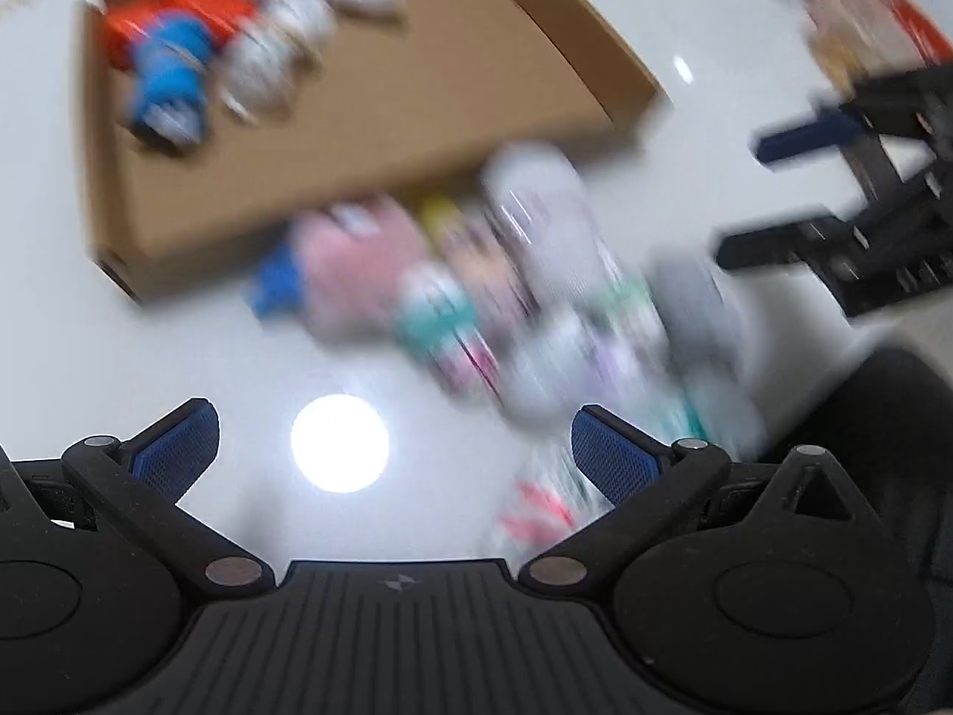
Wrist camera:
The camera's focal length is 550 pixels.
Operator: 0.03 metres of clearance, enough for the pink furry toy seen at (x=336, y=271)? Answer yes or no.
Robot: No.
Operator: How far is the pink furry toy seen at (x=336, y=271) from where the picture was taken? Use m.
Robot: About 0.226 metres from the camera.
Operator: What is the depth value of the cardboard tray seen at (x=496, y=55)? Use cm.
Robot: Somewhere near 35.2 centimetres.
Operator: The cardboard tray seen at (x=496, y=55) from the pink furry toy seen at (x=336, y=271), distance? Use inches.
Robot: Best guess: 8.6 inches.
